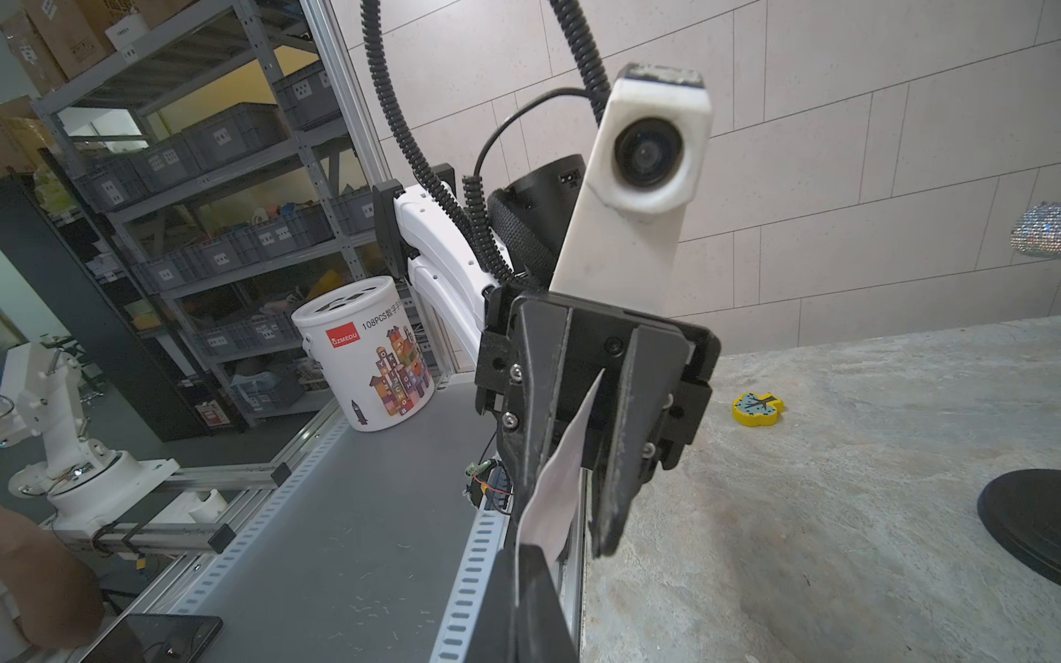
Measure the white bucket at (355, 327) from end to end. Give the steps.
Actual size ≈ 26.6 cm
Edges: (337, 288), (393, 425)
Size in pixels = sqrt((393 - 337)^2 + (425 - 288)^2) = 148 px
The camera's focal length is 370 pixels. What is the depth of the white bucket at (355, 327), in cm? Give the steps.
Distance = focal length * actual size / size in pixels = 370 * 26.6 / 148 = 66.5 cm
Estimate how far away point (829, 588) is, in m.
0.305
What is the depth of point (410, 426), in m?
0.682
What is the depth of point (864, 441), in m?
0.406
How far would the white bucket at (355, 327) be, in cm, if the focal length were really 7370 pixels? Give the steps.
Distance = focal length * actual size / size in pixels = 7370 * 26.6 / 148 = 1324.6 cm
